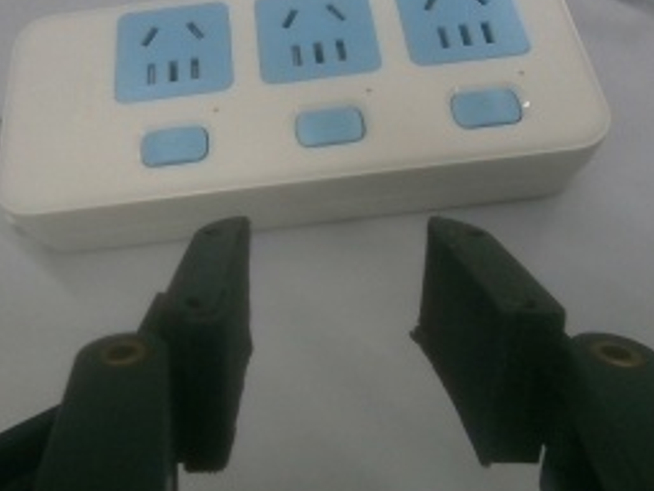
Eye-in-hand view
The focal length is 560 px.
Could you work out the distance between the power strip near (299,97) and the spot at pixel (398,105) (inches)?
Roughly 1.1 in.

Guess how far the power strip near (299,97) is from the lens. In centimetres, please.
Its depth is about 15.2 cm.

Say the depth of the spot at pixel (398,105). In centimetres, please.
Depth: 15.1 cm.

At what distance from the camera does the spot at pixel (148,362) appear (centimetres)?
About 6.8 cm from the camera.

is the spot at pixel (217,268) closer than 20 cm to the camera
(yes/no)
Yes.

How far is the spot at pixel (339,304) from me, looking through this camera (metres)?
0.162 m.

